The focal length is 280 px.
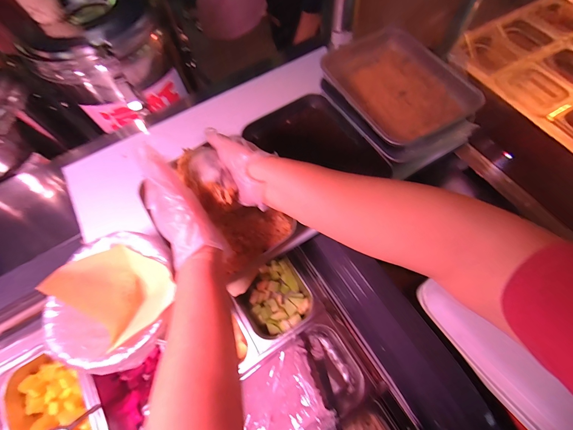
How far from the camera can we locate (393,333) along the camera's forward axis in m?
0.45

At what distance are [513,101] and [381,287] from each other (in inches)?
32.57

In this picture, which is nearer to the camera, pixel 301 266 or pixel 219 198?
pixel 219 198

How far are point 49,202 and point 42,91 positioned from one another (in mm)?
280

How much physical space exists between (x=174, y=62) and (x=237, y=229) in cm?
49.3

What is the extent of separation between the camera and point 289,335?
56.9cm

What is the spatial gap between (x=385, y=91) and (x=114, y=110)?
0.59 metres

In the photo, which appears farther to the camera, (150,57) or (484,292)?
(150,57)

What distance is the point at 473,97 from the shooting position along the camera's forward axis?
47.7cm

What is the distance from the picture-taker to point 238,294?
0.45m

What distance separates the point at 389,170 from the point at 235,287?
328mm

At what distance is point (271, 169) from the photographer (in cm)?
31.8

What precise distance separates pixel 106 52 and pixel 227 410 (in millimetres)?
630

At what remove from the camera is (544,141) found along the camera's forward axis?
835 mm

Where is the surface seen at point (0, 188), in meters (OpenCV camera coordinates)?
(-0.687, -0.063, 0.664)

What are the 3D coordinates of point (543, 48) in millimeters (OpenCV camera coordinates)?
(821, -530, 882)

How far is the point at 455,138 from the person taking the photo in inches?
19.28

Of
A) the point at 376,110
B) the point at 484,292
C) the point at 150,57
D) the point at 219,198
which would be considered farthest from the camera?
the point at 150,57

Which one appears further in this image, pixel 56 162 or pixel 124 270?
pixel 56 162

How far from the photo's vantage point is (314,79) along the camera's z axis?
55.7 cm

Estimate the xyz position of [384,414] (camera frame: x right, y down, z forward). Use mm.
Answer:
(181, 371, 512)

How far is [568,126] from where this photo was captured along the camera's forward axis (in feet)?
2.70

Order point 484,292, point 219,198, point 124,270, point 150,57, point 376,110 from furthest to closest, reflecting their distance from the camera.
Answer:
1. point 150,57
2. point 376,110
3. point 124,270
4. point 219,198
5. point 484,292
